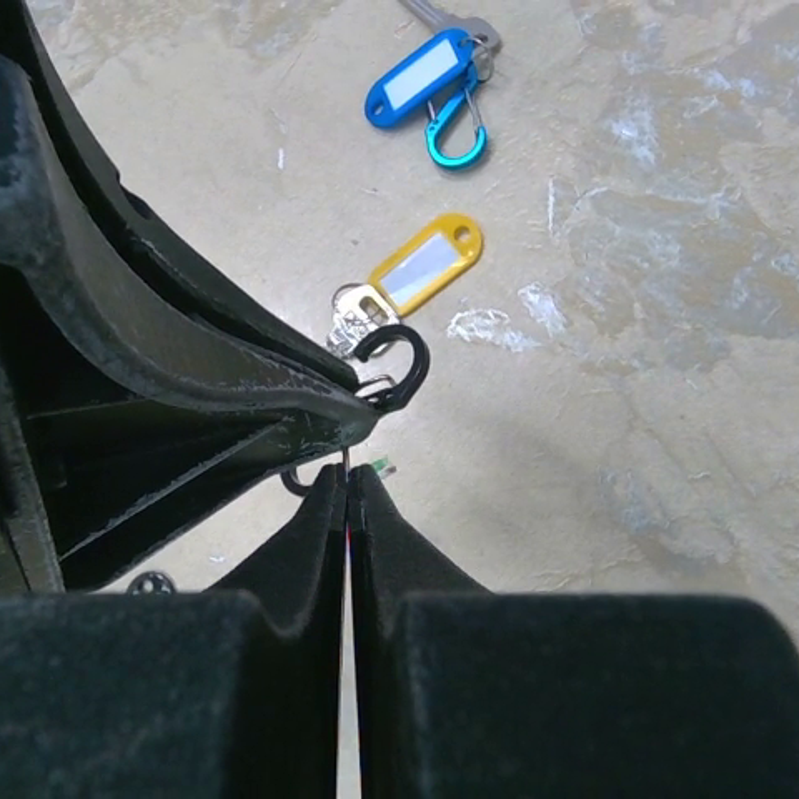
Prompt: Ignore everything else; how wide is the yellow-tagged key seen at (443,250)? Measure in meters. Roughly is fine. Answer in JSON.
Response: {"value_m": 0.02}

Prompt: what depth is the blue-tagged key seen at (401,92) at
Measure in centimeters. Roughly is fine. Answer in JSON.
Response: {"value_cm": 26}

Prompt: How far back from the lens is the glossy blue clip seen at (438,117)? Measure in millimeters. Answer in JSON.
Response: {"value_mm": 251}

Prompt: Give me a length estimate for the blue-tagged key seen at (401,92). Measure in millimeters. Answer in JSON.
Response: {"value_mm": 48}

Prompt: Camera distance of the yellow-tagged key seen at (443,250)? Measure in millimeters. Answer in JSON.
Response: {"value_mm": 245}

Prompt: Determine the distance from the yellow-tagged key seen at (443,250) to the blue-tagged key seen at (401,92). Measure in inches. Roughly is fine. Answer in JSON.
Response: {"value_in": 3}

